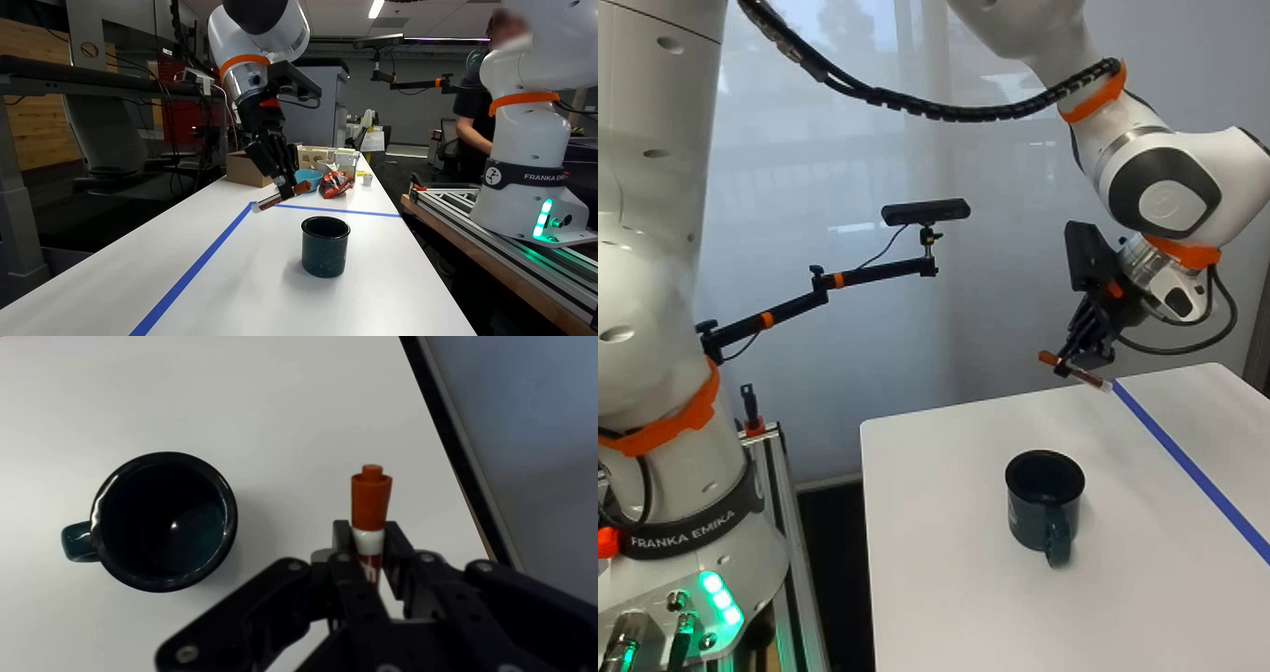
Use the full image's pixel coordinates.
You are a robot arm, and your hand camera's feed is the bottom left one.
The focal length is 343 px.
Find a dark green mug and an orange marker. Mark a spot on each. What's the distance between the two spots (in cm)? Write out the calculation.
Dark green mug: pixel (190, 536), depth ≈ 33.4 cm
Orange marker: pixel (371, 504), depth ≈ 14.8 cm
Difference in the image plane ≈ 14.2 cm
Depth difference = 33.4 − 14.8 = 18.6 cm
Straight-line distance = √(difference in the image plane² + depth difference²) = √(14.2² + 18.6²) = 23.4 cm
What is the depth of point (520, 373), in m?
1.002
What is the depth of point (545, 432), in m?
0.974
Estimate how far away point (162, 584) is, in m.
0.242
